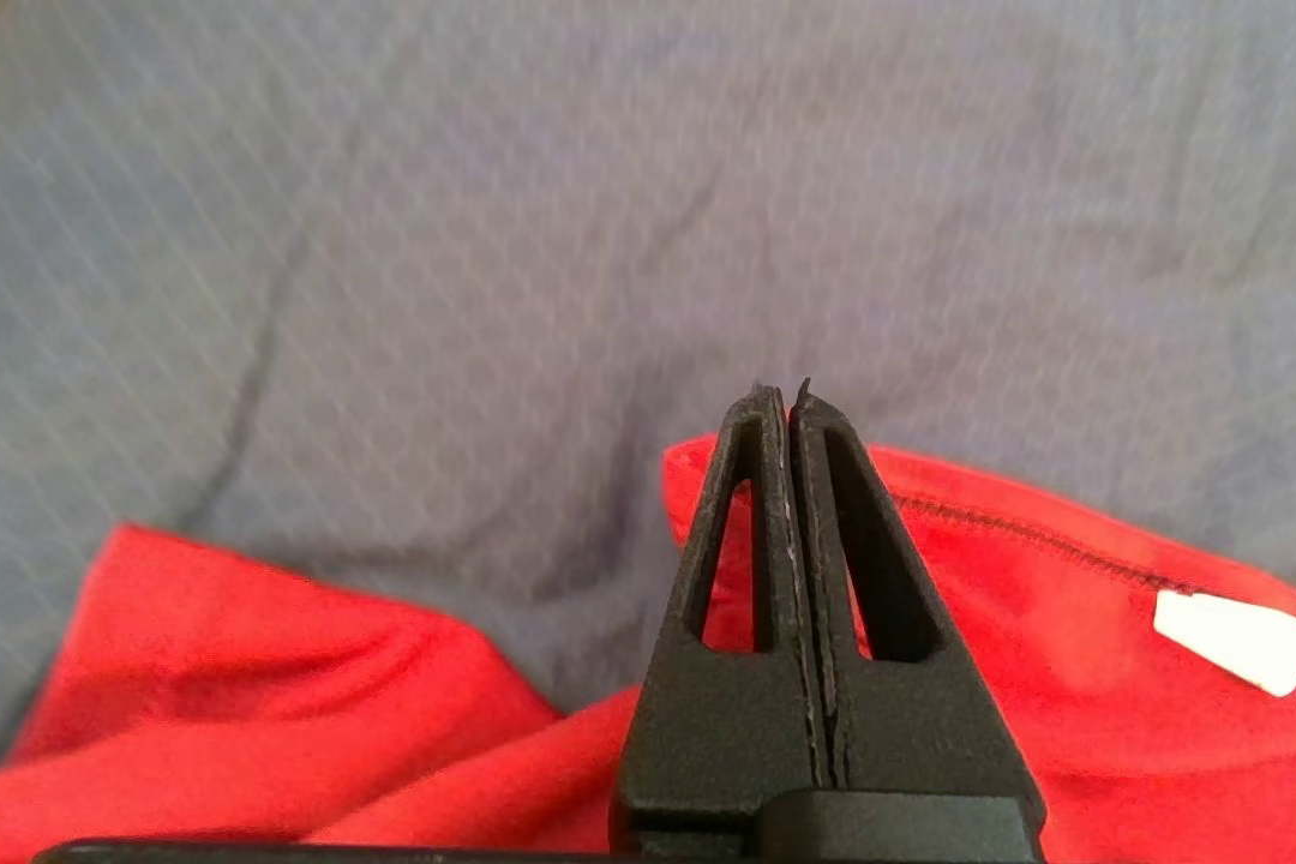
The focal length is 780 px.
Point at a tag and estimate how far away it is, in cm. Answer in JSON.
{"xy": [1257, 640], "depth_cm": 16.2}
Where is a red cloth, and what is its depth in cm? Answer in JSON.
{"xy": [275, 706], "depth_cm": 13.6}
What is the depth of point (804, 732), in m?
0.08
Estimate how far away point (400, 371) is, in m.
0.15
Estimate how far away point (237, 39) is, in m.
0.14
